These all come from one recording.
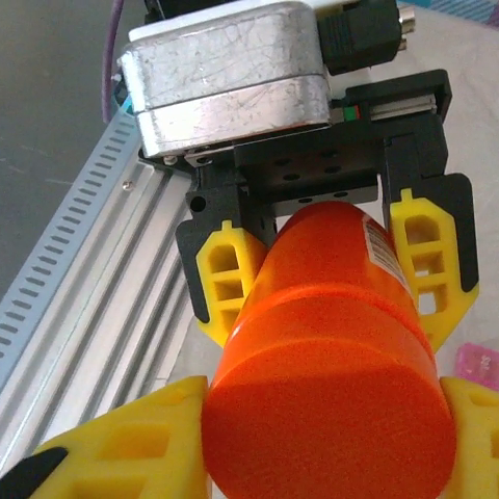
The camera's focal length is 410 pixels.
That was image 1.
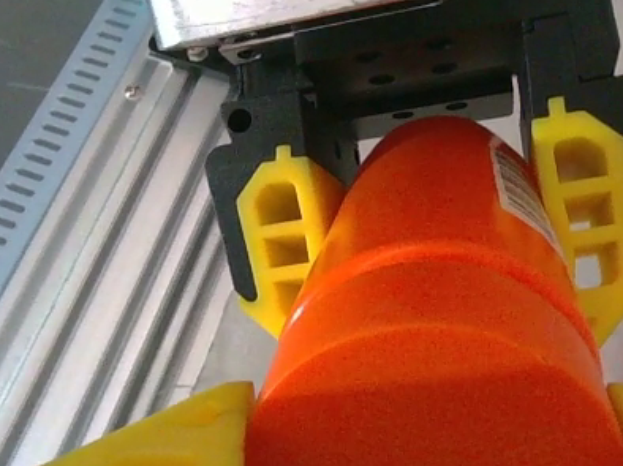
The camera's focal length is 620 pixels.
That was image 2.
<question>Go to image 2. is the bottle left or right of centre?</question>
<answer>Right</answer>
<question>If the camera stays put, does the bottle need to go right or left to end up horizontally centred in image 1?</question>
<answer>Left</answer>
